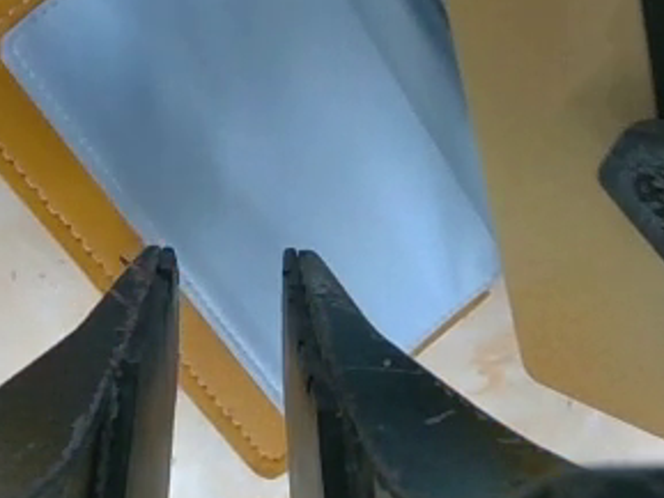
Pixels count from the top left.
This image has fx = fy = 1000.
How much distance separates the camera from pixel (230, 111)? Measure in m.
about 0.164 m

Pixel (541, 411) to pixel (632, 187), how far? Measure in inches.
about 3.9 in

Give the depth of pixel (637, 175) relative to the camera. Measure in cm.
about 13.2 cm

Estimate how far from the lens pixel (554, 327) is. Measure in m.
about 0.173 m

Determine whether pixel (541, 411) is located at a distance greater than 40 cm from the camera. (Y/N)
N

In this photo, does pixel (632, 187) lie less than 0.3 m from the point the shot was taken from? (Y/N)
Y

